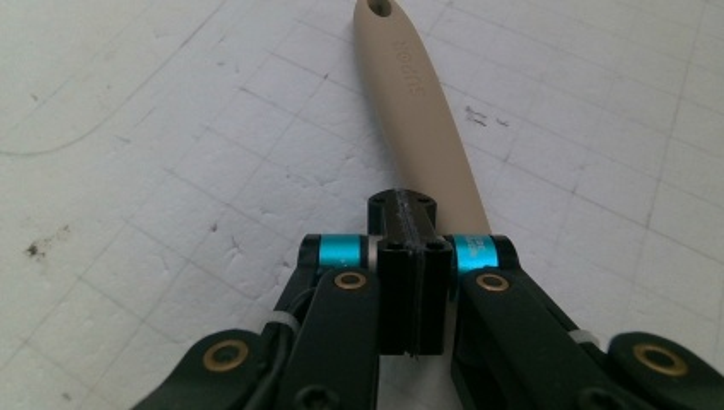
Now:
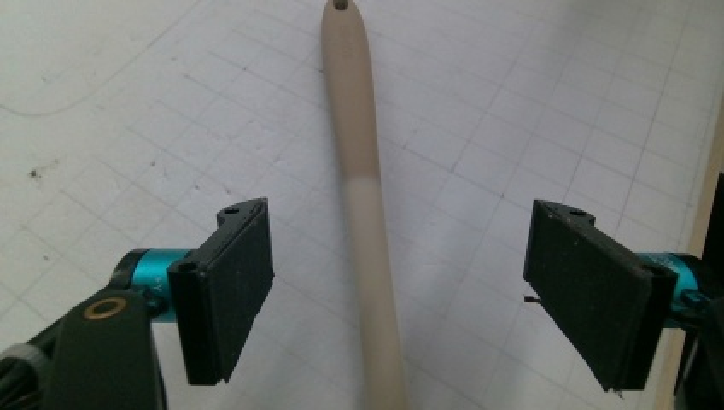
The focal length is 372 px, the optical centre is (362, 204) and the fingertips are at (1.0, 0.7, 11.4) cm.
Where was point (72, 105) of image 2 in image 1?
[81, 136]
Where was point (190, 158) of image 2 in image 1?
[269, 217]
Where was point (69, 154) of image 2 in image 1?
[84, 216]
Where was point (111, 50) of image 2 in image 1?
[129, 51]
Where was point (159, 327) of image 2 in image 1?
out of view
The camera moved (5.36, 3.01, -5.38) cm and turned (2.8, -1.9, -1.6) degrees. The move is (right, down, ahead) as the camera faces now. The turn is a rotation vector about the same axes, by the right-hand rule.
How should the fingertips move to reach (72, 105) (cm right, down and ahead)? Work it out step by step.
Same point in image 1: (81, 136)
Lens distortion: small
With the camera's turn undone = (81, 136) rotated by (-2.8, 1.9, 1.6) degrees = (104, 149)
Shift in y = 149 - 105 = 44 px
Pixels from centre = 149 - 204 = -55 px
Depth = (focal length * move down - pixels from centre * move ahead) / shift = (372 * 3.01 - (-55) * (-5.38)) / 44 = (1119.72 - 295.9) / 44 = 823.82 / 44 = 18.7 cm
Right of the camera ~ -14.7 cm
Down from the camera ~ -5.1 cm
Offset = (right, down, depth) - fingertips = (-14.7, -5.1, 18.7) - (1.0, 0.7, 11.4) = (-15.7, -5.8, 7.3) cm
Between the fingers? no
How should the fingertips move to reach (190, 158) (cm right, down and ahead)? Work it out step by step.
Same point in image 1: (269, 217)
Lens distortion: small
With the camera's turn undone = (269, 217) rotated by (-2.8, 1.9, 1.6) degrees = (281, 233)
Shift in x = 281 - 190 = 91 px
Pixels from centre = 281 - 362 = -81 px
Depth = (focal length * move right - pixels from centre * move ahead) / shift = (372 * 5.36 - (-81) * (-5.38)) / 91 = (1993.92 - 435.78) / 91 = 1558.14 / 91 = 17.1 cm
Right of the camera = (x - centre x) * depth / focal length = (190 - 362) * 17.1 / 372 = -7.9 cm
Down from the camera = (y - centre y) * depth / focal length = (158 - 204) * 17.1 / 372 = -2.1 cm
Offset = (right, down, depth) - fingertips = (-7.9, -2.1, 17.1) - (1.0, 0.7, 11.4) = (-8.9, -2.8, 5.7) cm
Between the fingers? no
